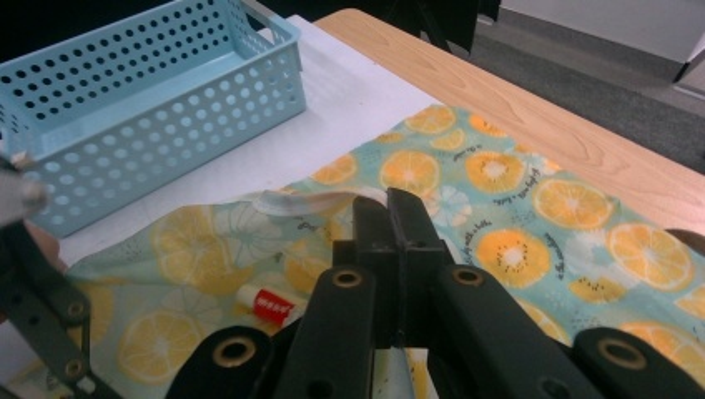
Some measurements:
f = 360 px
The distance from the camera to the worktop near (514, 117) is 37.9 centimetres.
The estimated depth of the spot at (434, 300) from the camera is 7.3 centimetres.
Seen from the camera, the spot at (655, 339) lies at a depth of 21.1 centimetres.
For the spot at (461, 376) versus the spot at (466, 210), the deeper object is the spot at (466, 210).
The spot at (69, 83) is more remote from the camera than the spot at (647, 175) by 10.4 centimetres.
